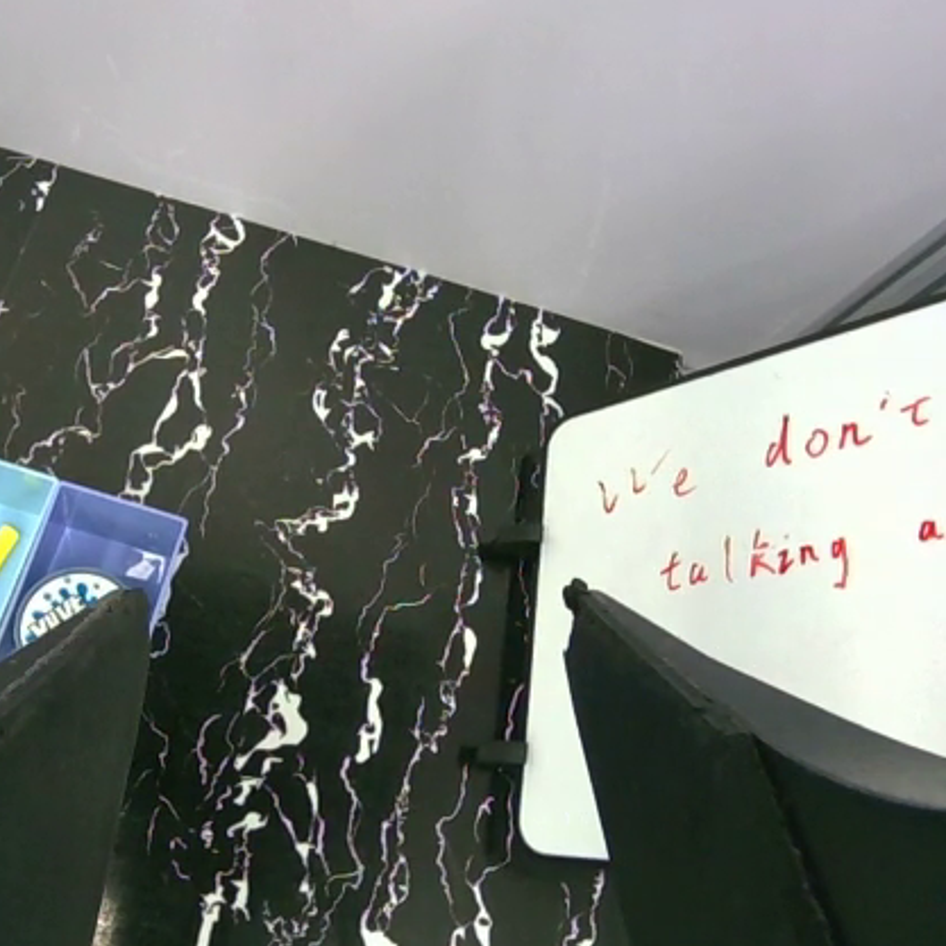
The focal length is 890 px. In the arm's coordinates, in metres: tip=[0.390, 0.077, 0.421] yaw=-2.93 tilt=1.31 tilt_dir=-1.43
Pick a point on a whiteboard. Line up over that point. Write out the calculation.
Whiteboard: pixel (919, 620)
Going straight down, the gripper lands at: (196, 816)
Offset right in the picture ~ 0.314 m
Offset up in the picture ~ 0.072 m
Picture right, in the arm's axes = (cos(yaw), sin(yaw)) = (cos(-2.93), sin(-2.93)) = (-0.978, -0.210)
Picture up, in the arm's axes = (-sin(yaw), cos(yaw)) = (0.210, -0.978)
Move = offset right * picture right + offset up * picture up = 0.314 * (-0.978, -0.210) + 0.072 * (0.210, -0.978) = (-0.292, -0.136) m
Goal = tip + move = (0.390, 0.077) + (-0.292, -0.136) = (0.098, -0.059) m
Distance to move = sqrt((-0.292)**2 + (-0.136)**2) = 0.322 m
Lined up before moving (within 0.02 m)? 0.322 >= 0.02, so no
